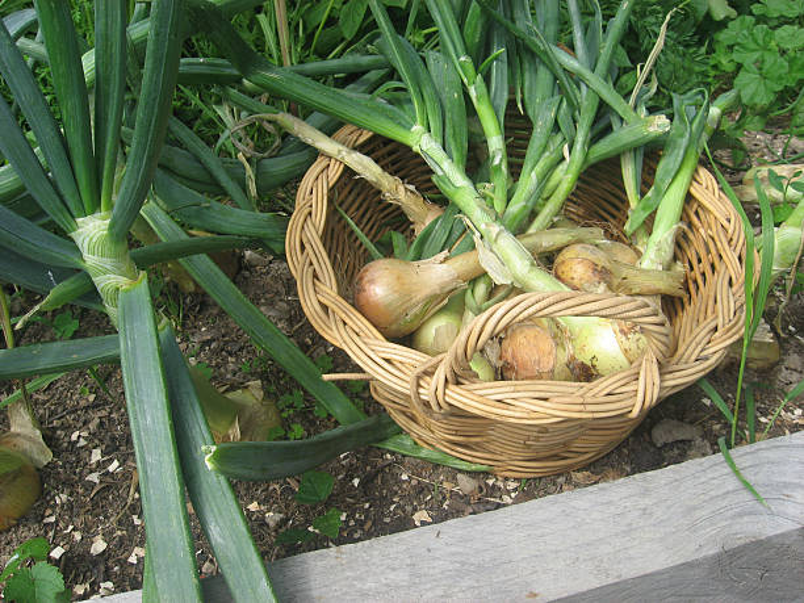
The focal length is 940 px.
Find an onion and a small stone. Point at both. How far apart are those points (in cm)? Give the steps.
Onion: pixel (435, 281), depth ≈ 81.9 cm
Small stone: pixel (673, 432), depth ≈ 87.6 cm
Offset in the image plane ≈ 26.4 cm
Depth offset = 87.6 - 81.9 = 5.7 cm
Straight-line distance = √(offset in the image plane² + depth offset²) = √(26.4² + 5.7²) = 27.0 cm
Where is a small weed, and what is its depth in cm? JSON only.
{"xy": [314, 495], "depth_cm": 81.2}
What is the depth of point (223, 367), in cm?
94.8
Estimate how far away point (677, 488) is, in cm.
74.7
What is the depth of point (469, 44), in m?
0.878
